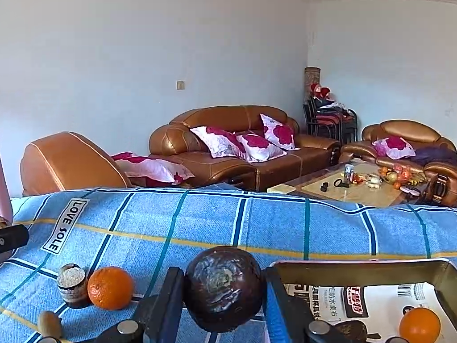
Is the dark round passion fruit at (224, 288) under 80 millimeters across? yes
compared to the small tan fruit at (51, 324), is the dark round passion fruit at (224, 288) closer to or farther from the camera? closer
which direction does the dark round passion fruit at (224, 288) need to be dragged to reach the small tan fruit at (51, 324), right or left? left
